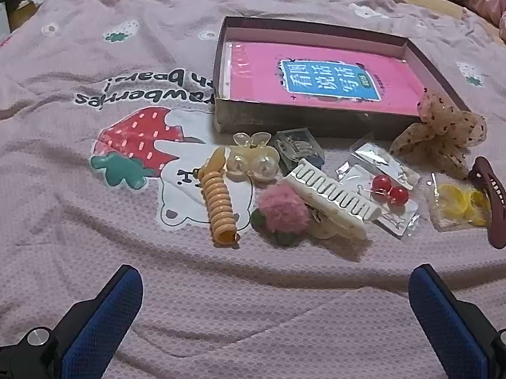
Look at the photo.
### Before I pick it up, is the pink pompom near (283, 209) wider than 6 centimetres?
no

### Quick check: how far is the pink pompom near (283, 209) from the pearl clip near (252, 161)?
Somewhere around 6.2 centimetres.

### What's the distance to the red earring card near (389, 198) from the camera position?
26.5 centimetres or so.

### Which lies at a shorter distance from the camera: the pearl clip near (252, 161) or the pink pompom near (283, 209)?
Should be the pink pompom.

